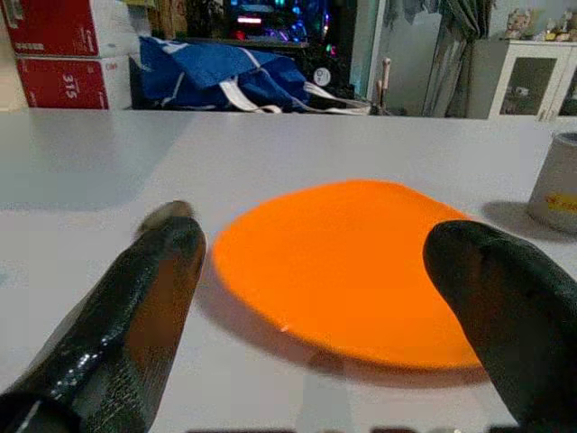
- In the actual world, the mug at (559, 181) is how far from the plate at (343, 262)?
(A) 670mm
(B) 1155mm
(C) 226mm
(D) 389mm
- C
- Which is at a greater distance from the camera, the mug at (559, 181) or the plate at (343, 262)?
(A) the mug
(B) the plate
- A
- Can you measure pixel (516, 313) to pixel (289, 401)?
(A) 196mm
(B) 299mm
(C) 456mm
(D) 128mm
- D
